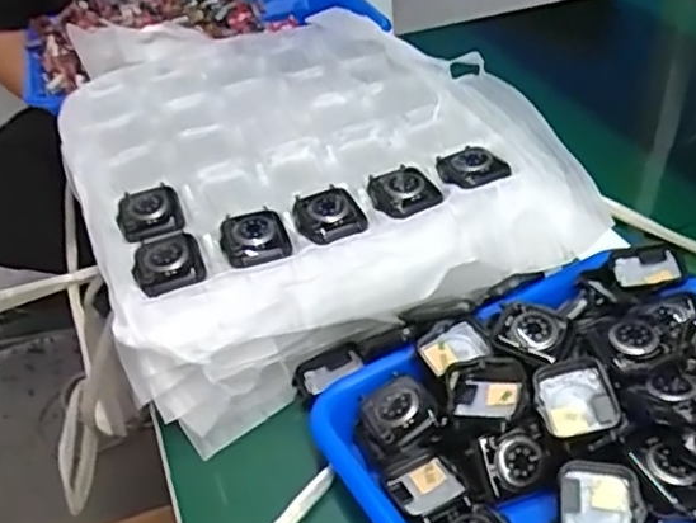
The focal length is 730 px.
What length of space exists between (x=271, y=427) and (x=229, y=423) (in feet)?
0.082

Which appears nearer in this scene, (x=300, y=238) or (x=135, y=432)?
(x=300, y=238)

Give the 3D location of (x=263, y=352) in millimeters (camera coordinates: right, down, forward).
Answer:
(-47, 51, 410)

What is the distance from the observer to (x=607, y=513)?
0.338 m

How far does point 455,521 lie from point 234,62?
1.417 feet

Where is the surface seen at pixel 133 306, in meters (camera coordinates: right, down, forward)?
(-0.119, 0.025, 0.410)

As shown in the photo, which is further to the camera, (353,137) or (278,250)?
(353,137)

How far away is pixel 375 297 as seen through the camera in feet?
1.349

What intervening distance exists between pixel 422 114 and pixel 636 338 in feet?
0.739

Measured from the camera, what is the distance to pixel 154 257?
0.428m

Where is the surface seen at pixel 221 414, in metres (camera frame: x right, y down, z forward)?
(-0.071, 0.086, 0.409)

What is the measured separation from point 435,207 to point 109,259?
197 mm

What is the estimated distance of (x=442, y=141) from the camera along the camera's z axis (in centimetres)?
49.8

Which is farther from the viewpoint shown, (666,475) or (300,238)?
(300,238)

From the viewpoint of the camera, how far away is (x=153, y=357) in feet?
1.320

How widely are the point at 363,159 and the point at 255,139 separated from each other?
0.278 feet

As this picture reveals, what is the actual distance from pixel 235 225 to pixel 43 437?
1.132 meters

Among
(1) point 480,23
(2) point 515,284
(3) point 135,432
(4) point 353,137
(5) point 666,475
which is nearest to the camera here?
(5) point 666,475

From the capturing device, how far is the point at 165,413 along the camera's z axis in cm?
40.9

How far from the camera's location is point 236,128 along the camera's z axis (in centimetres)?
53.6

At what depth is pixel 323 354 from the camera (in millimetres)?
449

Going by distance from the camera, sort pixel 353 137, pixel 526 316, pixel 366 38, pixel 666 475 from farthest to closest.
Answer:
pixel 366 38, pixel 353 137, pixel 526 316, pixel 666 475

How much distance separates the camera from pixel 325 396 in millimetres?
401
